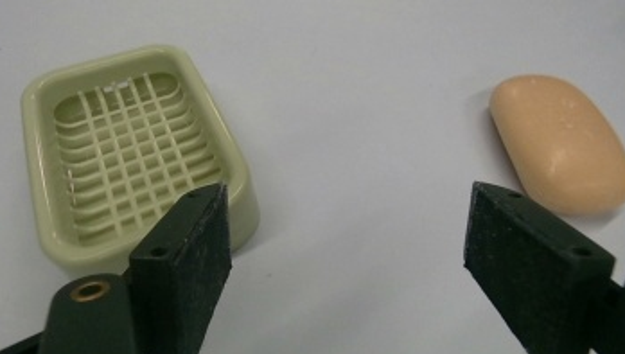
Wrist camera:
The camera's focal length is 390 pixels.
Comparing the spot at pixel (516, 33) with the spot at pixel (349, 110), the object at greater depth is the spot at pixel (516, 33).
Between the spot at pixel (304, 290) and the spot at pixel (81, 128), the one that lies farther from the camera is the spot at pixel (81, 128).
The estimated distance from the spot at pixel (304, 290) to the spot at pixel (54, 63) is 22.6 centimetres.
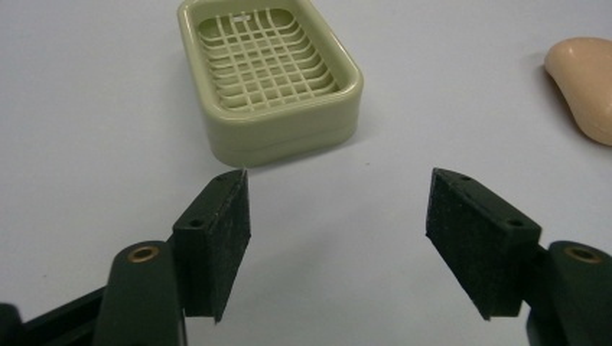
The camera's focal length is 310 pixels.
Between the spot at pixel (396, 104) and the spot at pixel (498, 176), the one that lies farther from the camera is the spot at pixel (396, 104).
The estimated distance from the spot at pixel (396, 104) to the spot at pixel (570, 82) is 10.7 centimetres.
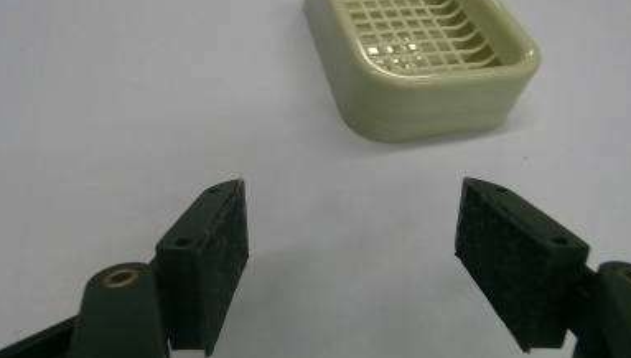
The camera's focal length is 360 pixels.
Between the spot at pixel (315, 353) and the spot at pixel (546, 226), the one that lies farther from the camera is the spot at pixel (315, 353).
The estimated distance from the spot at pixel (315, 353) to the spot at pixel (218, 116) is 10.8 centimetres.
